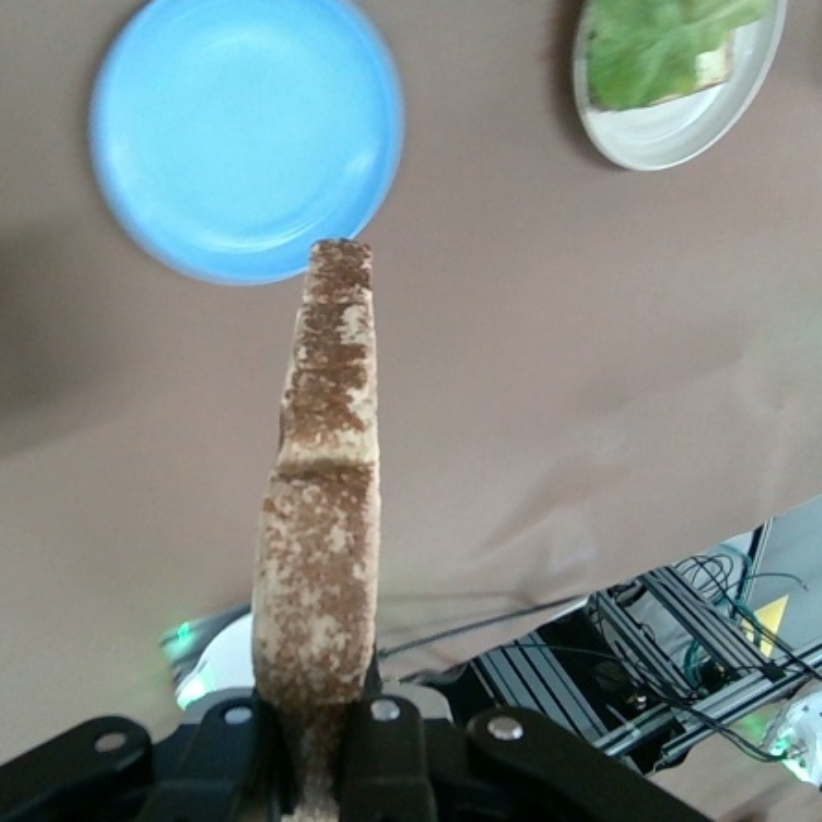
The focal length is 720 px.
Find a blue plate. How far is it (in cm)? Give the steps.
Position in the image: (249, 100)
Endpoints: (91, 124), (402, 124)
Apparent size = 402 - 91 = 311 px
Real size ≈ 20.6 cm
Depth = focal length * real size / apparent size = 720 * 20.6 / 311 = 47.7 cm
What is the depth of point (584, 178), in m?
0.613
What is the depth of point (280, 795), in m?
0.123
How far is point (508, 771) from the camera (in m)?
0.101
